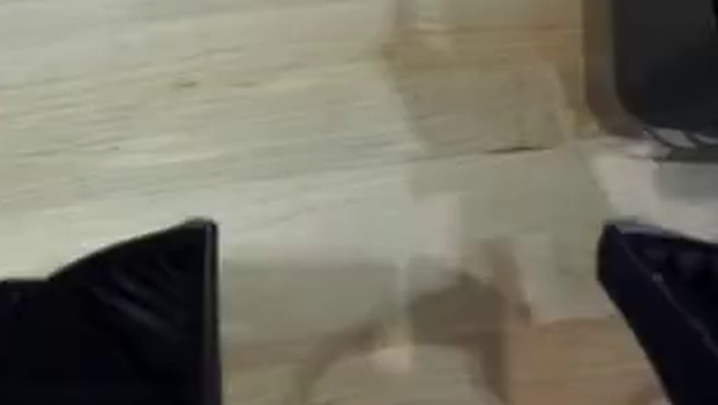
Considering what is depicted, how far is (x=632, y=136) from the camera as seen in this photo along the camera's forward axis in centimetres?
48.6

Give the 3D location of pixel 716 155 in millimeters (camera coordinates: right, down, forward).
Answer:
(189, -25, 493)

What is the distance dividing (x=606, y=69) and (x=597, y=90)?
0.045 feet

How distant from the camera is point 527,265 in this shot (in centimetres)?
45.8

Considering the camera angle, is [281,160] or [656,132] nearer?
[281,160]

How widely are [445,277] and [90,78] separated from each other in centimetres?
21.1

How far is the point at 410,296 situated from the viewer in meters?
0.442

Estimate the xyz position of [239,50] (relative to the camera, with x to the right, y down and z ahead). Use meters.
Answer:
(-0.064, -0.081, 0.449)

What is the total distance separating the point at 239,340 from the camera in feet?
1.373

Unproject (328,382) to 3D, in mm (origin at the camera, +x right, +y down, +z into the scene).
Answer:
(-16, 89, 424)

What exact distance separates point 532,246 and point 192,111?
189 millimetres

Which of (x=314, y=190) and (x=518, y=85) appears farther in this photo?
(x=518, y=85)

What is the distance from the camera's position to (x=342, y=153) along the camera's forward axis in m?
0.450

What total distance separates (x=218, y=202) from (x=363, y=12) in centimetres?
13.2

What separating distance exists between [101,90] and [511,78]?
0.220 metres

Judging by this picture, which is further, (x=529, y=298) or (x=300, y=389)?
(x=529, y=298)

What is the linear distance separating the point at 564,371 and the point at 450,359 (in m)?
0.058

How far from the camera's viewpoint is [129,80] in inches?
17.05

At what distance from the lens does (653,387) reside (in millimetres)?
460

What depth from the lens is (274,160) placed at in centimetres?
44.1

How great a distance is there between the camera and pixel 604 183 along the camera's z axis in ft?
1.564
